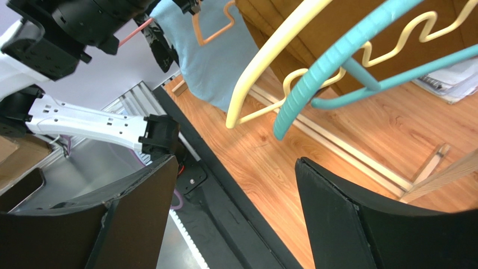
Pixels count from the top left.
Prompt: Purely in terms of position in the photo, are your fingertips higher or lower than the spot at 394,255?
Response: The fingertips are higher in the photo.

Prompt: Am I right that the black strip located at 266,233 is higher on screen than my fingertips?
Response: No.

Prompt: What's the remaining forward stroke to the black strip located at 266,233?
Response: 73 mm forward.

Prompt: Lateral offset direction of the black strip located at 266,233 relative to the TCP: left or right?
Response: Looks like right.

